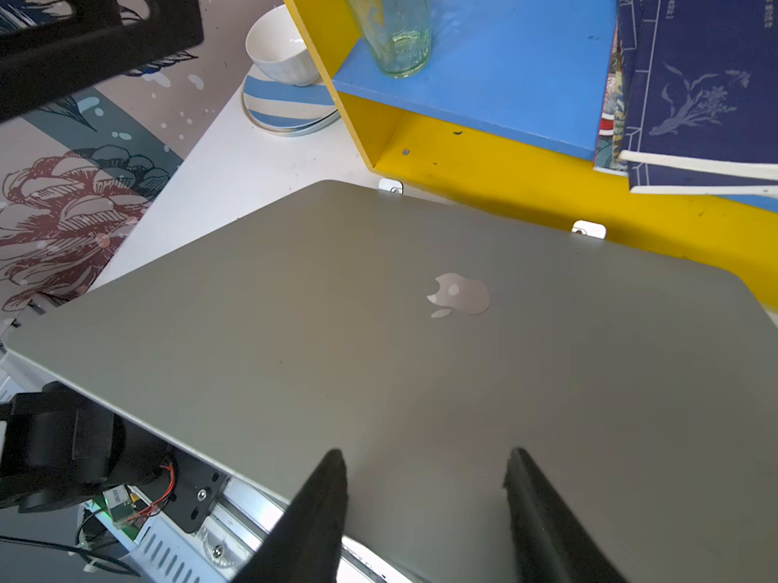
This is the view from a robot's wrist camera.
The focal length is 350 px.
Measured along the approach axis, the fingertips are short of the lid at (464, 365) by 5 centimeters.
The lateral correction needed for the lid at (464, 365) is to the right.
